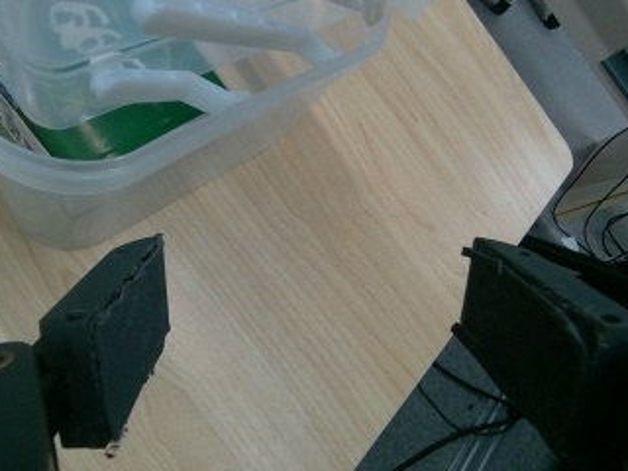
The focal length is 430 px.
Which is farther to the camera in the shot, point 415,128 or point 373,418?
point 415,128

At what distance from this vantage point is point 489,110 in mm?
419

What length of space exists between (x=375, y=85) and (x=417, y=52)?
7.4 centimetres

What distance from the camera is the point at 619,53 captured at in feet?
4.00

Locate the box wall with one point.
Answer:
(157, 177)

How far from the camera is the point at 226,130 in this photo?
0.502 feet

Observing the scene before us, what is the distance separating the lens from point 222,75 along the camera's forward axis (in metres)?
0.27

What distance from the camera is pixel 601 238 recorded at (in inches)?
63.72

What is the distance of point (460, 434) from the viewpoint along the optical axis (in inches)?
42.16

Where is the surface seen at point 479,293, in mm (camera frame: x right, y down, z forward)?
(36, 13, 96)

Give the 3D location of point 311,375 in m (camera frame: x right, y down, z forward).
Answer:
(-0.002, 0.080, 0.242)

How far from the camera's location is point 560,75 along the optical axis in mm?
1874

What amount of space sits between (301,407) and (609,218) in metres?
1.77

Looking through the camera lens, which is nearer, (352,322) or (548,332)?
(548,332)

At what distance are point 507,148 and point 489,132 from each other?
0.02 m

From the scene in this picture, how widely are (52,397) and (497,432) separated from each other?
1.28 meters

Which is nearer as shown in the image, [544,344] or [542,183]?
[544,344]

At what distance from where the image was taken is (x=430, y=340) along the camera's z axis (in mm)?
297
